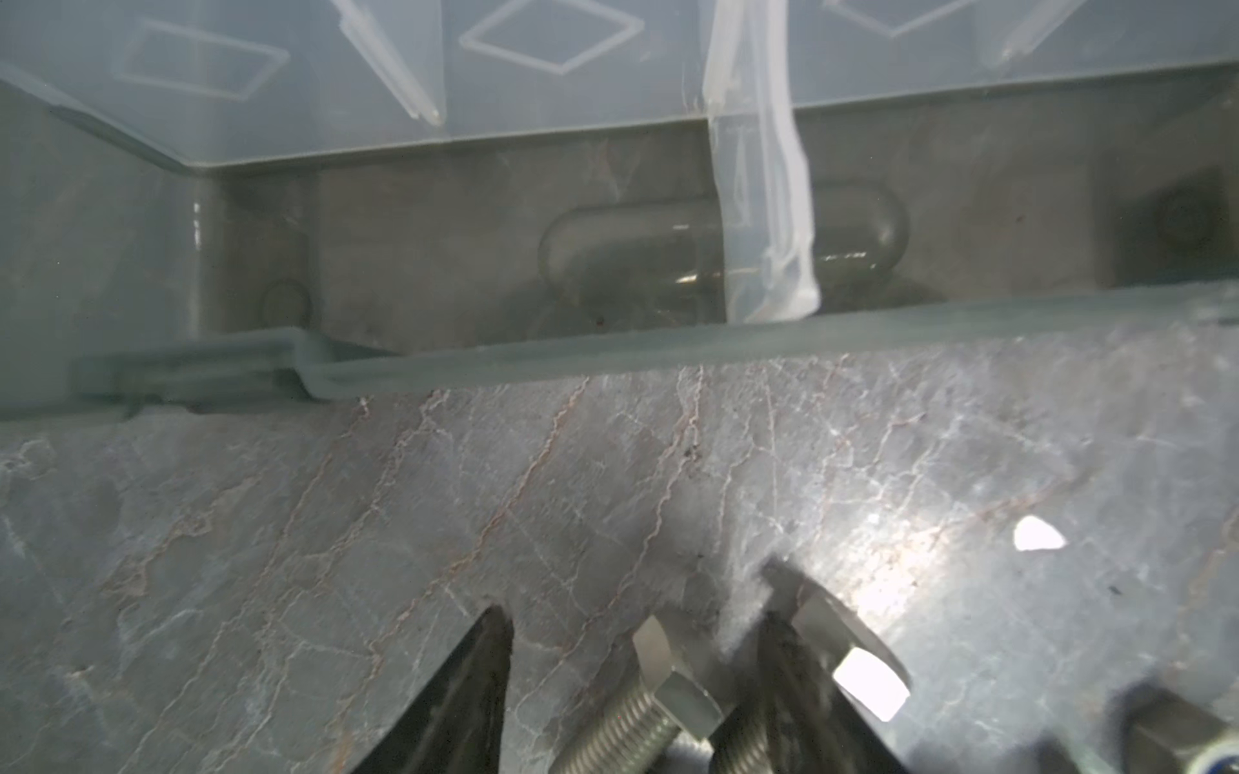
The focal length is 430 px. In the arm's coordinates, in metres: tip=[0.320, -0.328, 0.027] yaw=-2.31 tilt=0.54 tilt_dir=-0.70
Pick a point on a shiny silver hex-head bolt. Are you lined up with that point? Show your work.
Shiny silver hex-head bolt: pixel (647, 702)
Spot straight below the gripper: (632, 599)
Gap right in the picture: about 0.004 m
Gap up in the picture: about -0.014 m
Picture right, in the arm's axes = (cos(yaw), sin(yaw)) = (cos(-2.31), sin(-2.31)) = (-0.674, -0.739)
Picture up, in the arm's axes = (-sin(yaw), cos(yaw)) = (0.739, -0.674)
Move = gap right * picture right + gap up * picture up = 0.004 * (-0.674, -0.739) + (-0.014) * (0.739, -0.674) = (-0.013, 0.006) m
Target = tip + move = (0.320, -0.328) + (-0.013, 0.006) = (0.307, -0.322) m
Distance to move = sqrt((-0.013)^2 + 0.006^2) = 0.014 m
Lined up (within 0.02 m)? 0.014 < 0.02, so yes
